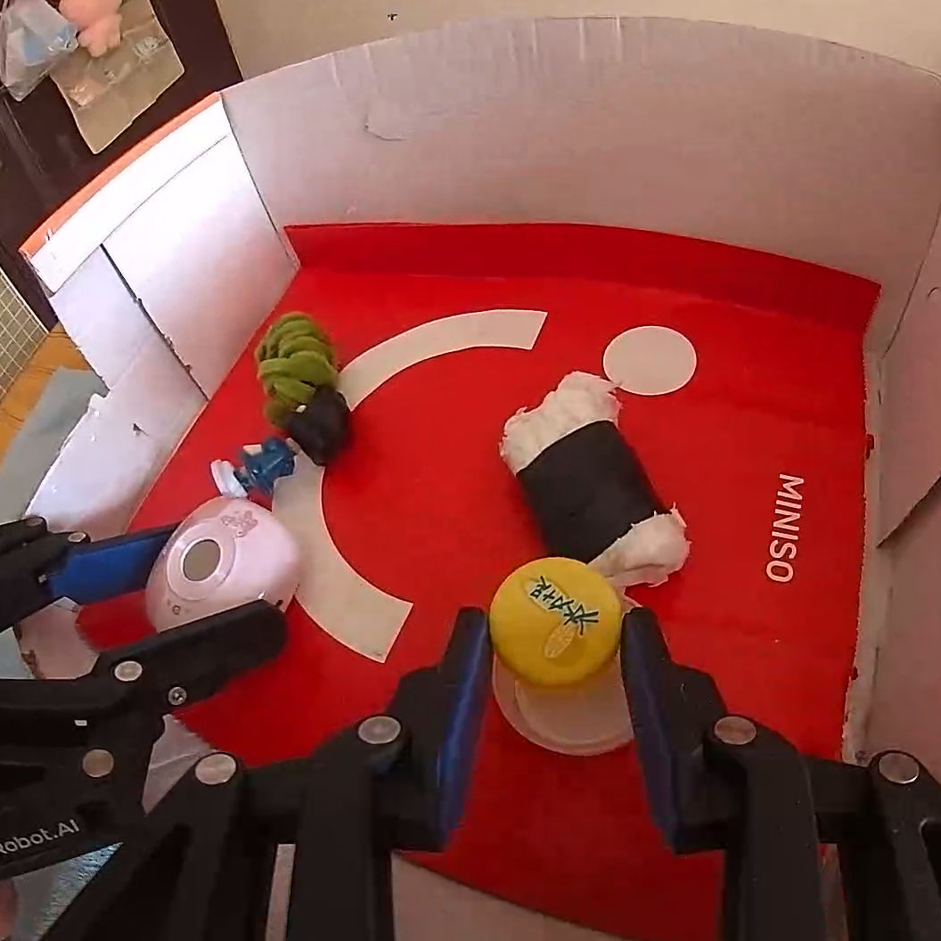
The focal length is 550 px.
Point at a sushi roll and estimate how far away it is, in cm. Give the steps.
Position in the image: (593, 502)
Opposite edges: (535, 519), (641, 465)
Apparent size = √((641 − 535)² + (519 − 465)²) = 119 px
Actual size ≈ 3.2 cm
Depth = focal length × actual size / apparent size = 550 × 3.2 / 119 = 14.8 cm
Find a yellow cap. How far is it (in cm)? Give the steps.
Position in the image: (554, 618)
Opposite edges: (509, 576), (601, 668)
Apparent size = √((601 − 509)² + (668 − 576)²) = 130 px
Actual size ≈ 2.9 cm
Depth = focal length × actual size / apparent size = 550 × 2.9 / 130 = 12.3 cm
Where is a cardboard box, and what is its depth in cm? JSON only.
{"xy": [455, 119], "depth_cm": 16.0}
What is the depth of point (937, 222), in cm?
12.3
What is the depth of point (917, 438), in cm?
13.1
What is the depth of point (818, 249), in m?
0.158
